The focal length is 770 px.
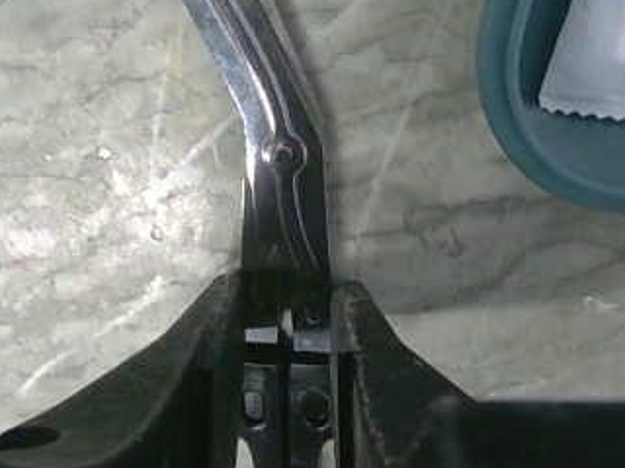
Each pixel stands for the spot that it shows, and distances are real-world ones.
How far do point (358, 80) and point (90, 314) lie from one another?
0.073 meters

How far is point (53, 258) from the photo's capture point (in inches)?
5.94

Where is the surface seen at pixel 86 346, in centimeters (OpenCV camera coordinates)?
(-4.7, 2.3, 16.1)

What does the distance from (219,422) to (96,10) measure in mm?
70

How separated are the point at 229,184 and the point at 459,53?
4.7cm

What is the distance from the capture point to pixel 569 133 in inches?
4.77

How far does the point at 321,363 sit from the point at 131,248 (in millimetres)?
44

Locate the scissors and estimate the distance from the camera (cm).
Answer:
[268, 112], 13.2 cm

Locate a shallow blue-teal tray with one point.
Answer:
(540, 119)

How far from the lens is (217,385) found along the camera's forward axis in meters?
0.116

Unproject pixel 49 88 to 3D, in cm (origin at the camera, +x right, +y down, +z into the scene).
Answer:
(-4.6, -2.6, 13.4)

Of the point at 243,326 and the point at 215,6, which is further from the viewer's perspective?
the point at 243,326

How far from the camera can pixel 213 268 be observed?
0.150m

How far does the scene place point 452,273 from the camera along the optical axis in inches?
5.83

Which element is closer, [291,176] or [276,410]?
[291,176]

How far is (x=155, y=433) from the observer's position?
7.7 cm

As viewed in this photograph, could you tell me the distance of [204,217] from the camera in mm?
145

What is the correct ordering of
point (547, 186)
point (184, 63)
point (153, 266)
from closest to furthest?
point (547, 186) < point (184, 63) < point (153, 266)

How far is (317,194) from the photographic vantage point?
0.139 metres
